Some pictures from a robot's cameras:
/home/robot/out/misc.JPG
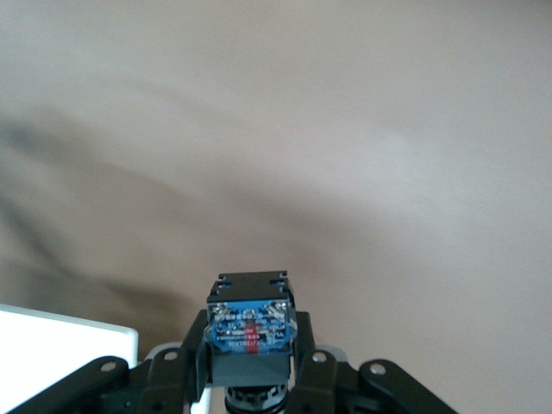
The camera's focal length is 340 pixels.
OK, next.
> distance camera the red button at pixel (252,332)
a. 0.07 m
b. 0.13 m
b
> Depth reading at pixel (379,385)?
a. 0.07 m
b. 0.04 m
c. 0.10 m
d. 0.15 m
c
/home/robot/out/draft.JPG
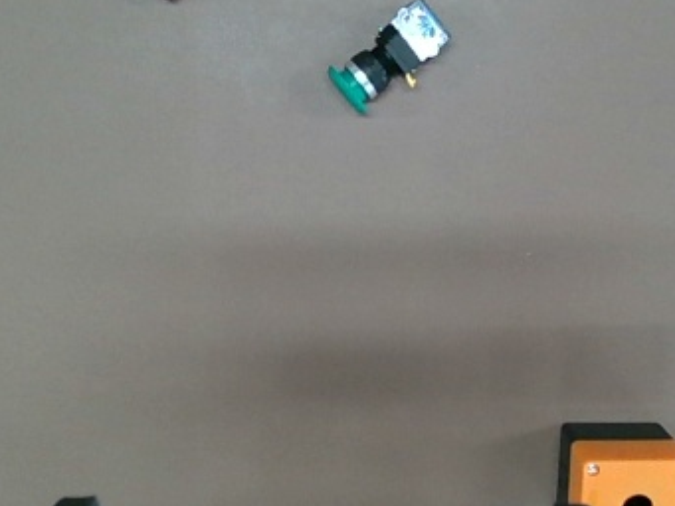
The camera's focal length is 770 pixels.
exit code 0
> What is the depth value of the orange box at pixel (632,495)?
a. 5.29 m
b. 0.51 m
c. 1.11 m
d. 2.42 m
b
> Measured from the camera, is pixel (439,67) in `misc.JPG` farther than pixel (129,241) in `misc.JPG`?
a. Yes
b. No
b
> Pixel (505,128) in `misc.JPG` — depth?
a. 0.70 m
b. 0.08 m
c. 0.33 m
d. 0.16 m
c
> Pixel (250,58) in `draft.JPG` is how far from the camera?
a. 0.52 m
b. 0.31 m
a
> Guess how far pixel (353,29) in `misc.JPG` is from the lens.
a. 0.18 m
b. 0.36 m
b
